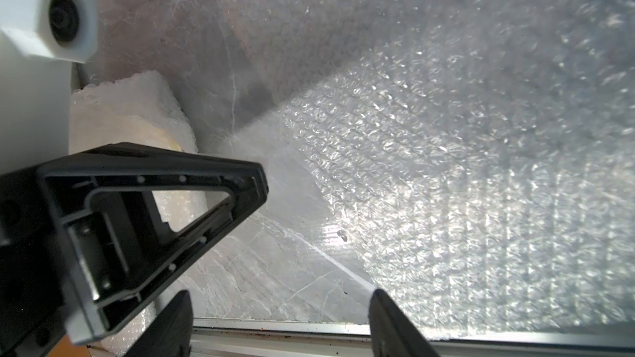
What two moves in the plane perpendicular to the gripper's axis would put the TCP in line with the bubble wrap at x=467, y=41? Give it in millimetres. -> right: 92 / up: 68
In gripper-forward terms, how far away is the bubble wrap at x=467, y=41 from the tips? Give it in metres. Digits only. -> 0.087
